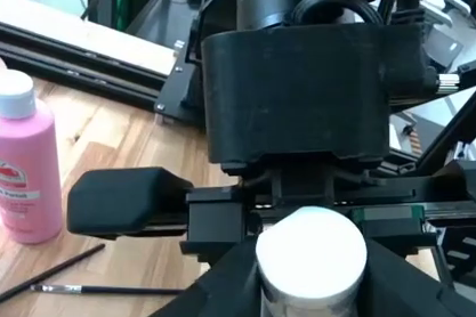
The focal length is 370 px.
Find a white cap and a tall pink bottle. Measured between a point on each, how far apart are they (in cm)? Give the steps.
White cap: at (9, 83), depth ≈ 24.9 cm
Tall pink bottle: at (11, 115), depth ≈ 25.6 cm
Difference in the image plane ≈ 2.0 cm
Depth difference = 25.6 − 24.9 = 0.7 cm
Straight-line distance = √(difference in the image plane² + depth difference²) = √(2.0² + 0.7²) = 2.1 cm
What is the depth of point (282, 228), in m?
0.094
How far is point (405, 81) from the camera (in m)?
0.099
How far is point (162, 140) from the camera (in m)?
0.496
